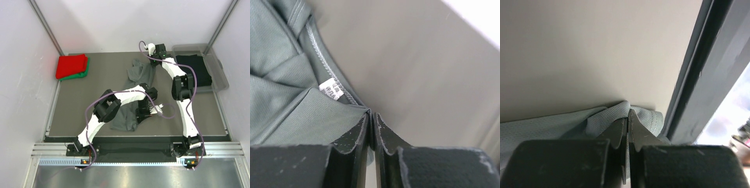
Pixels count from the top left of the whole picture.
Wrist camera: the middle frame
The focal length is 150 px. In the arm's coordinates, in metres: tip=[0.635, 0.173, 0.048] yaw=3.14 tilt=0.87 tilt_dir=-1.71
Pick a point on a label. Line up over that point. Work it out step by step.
Label: at (330, 91)
Spot straight below the gripper: (368, 113)
Gap right in the picture ≈ -0.040 m
Gap up in the picture ≈ 0.024 m
Picture right, in the arm's axes = (cos(yaw), sin(yaw)) = (cos(3.14), sin(3.14)) = (-1.000, 0.002)
Picture up, in the arm's axes = (-sin(yaw), cos(yaw)) = (-0.002, -1.000)
Move = gap right × picture right + gap up × picture up = -0.040 × (-1.000, 0.002) + 0.024 × (-0.002, -1.000) = (0.040, -0.024) m
Target = tip + move = (0.635, 0.173) + (0.040, -0.024) = (0.675, 0.149) m
Distance to move = √(0.040² + (-0.024)²) = 0.047 m
Lined up already (within 0.02 m)? 0.047 ≥ 0.02, so no
